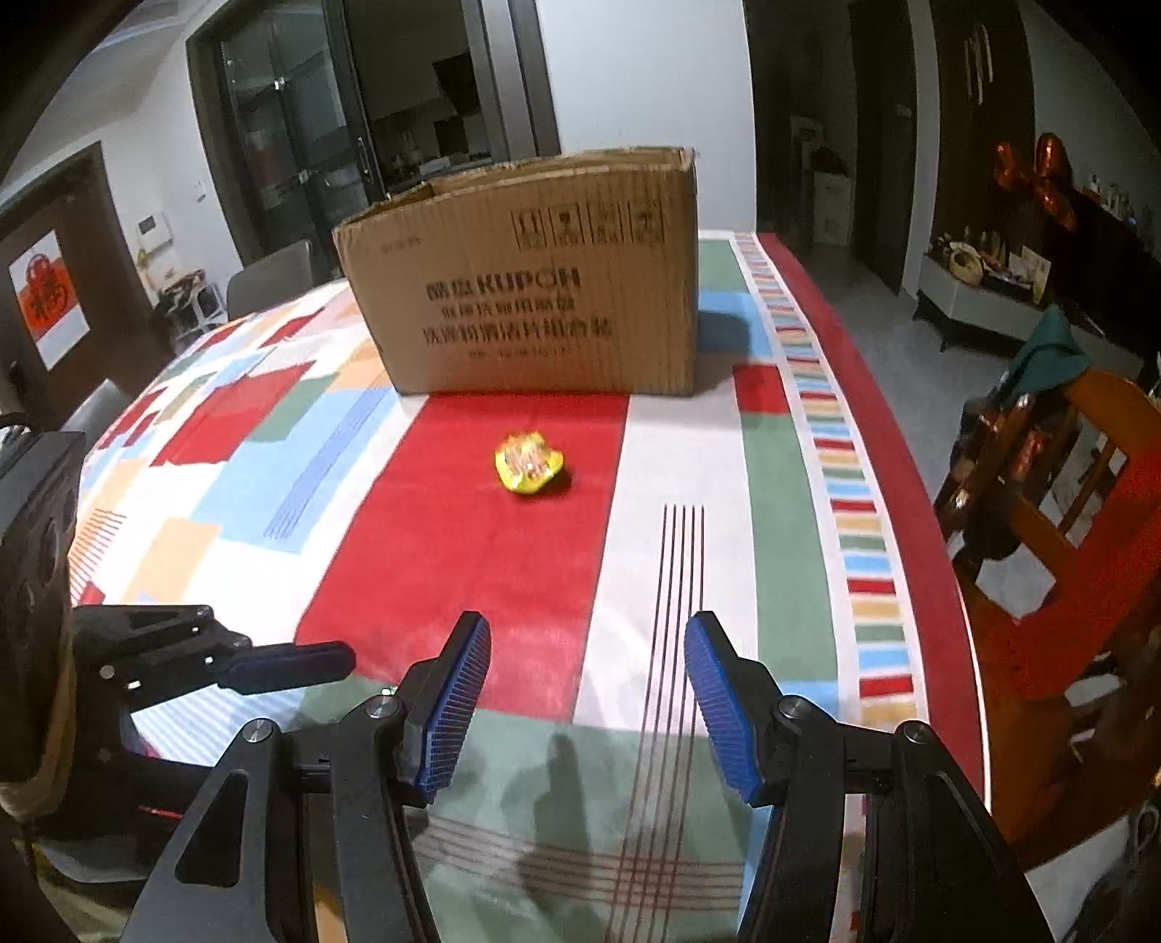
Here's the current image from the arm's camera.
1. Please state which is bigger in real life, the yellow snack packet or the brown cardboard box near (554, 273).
The brown cardboard box.
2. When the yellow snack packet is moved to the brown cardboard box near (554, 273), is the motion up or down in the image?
Up.
